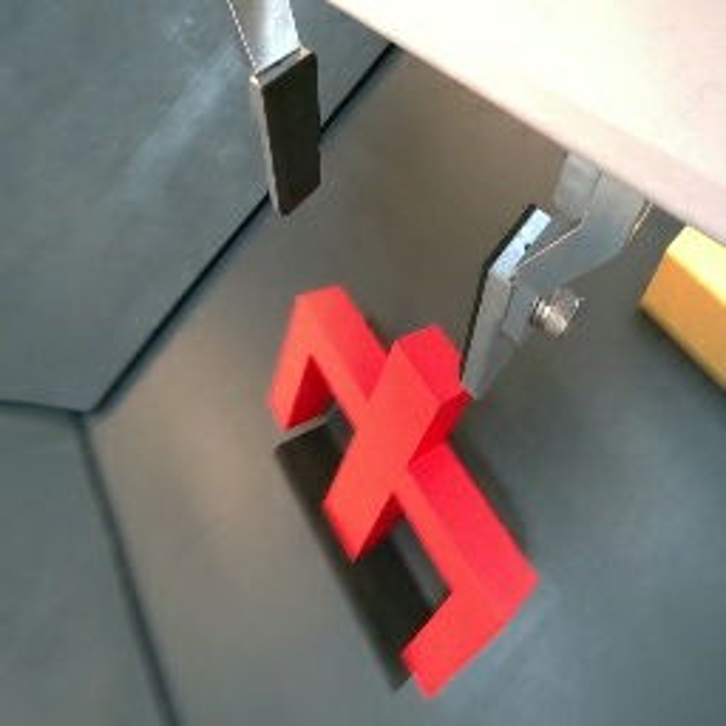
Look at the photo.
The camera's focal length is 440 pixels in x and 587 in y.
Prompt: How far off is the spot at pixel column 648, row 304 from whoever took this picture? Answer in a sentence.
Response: I'd say 0.244 metres.

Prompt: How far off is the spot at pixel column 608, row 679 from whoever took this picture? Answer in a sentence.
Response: I'd say 0.221 metres.

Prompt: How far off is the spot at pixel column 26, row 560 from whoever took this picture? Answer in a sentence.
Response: I'd say 0.309 metres.

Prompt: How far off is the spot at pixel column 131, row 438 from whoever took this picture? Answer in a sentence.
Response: I'd say 0.355 metres.

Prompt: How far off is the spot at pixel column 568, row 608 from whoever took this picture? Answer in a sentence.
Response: I'd say 0.233 metres.

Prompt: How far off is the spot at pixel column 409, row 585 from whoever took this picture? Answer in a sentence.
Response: I'd say 0.251 metres.

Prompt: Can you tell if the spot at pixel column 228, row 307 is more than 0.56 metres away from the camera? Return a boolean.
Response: False

